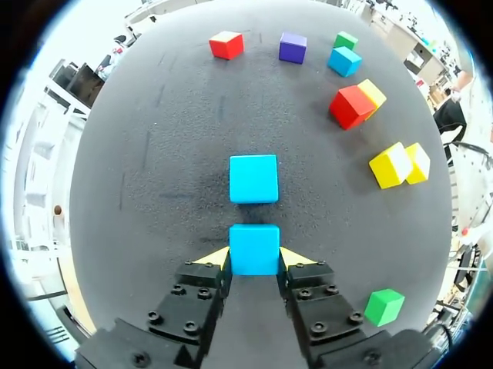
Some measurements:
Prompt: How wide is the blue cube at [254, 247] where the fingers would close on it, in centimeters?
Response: approximately 3 cm

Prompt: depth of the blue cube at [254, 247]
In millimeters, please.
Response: approximately 100 mm

